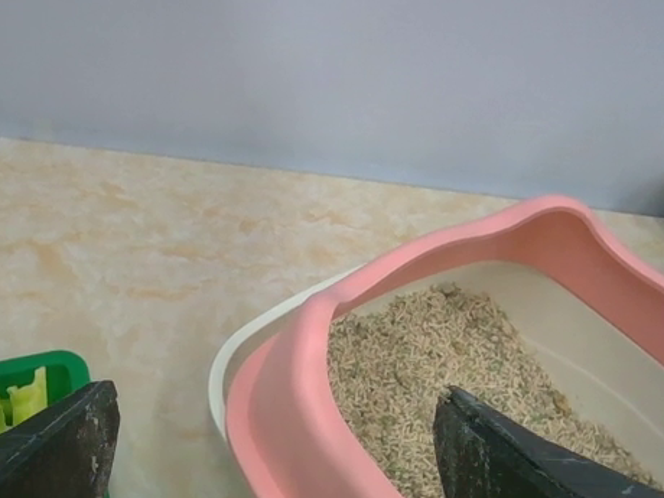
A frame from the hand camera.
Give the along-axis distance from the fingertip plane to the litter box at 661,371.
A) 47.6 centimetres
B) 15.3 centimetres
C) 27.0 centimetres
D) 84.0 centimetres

B) 15.3 centimetres

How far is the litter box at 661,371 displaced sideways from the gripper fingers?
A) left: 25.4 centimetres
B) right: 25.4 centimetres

B) right: 25.4 centimetres

